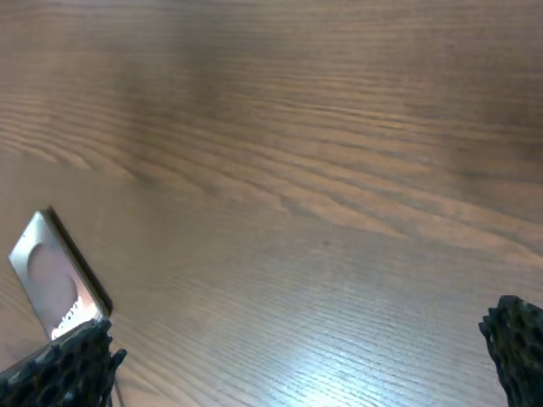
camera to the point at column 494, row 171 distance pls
That's 250 millimetres.
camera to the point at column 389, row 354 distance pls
That's 259 millimetres.
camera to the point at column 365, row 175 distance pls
That's 289 millimetres.
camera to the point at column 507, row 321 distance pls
That's 84 millimetres.
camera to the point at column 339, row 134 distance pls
That's 305 millimetres.
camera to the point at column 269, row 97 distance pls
That's 342 millimetres.
